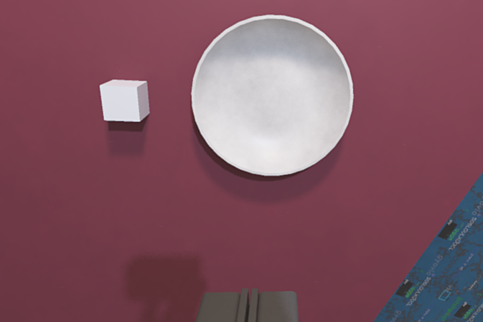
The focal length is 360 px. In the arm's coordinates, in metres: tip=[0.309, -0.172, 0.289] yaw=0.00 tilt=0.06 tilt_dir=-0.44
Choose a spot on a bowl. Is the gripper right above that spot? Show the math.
Bowl: pixel (272, 95)
Where the gripper would land: (256, 94)
Error right in the image: about 0.019 m
Error up in the image: about -0.002 m
Image right, in the arm's axes = (cos(yaw), sin(yaw)) = (cos(0.00), sin(0.00)) = (1.000, 0.000)
Image up, in the arm's axes = (-sin(yaw), cos(yaw)) = (0.000, 1.000)
Move = error right * image right + error up * image up = 0.019 * (1.000, 0.000) + (-0.002) * (0.000, 1.000) = (0.019, -0.002) m
Goal = tip + move = (0.309, -0.172) + (0.019, -0.002) = (0.328, -0.174) m
Distance to move = sqrt(0.019^2 + (-0.002)^2) = 0.019 m
Lined up (within 0.02 m)? 0.019 < 0.02, so yes
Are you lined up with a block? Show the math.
Block: pixel (125, 100)
Where the gripper would land: (256, 94)
Error right in the image: about -0.137 m
Error up in the image: about 0.003 m
Image right, in the arm's axes = (cos(yaw), sin(yaw)) = (cos(0.00), sin(0.00)) = (1.000, 0.000)
Image up, in the arm's axes = (-sin(yaw), cos(yaw)) = (0.000, 1.000)
Move = error right * image right + error up * image up = -0.137 * (1.000, 0.000) + 0.003 * (0.000, 1.000) = (-0.137, 0.003) m
Goal = tip + move = (0.309, -0.172) + (-0.137, 0.003) = (0.172, -0.169) m
Distance to move = sqrt((-0.137)^2 + 0.003^2) = 0.137 m
Lined up (within 0.02 m)? 0.137 >= 0.02, so no
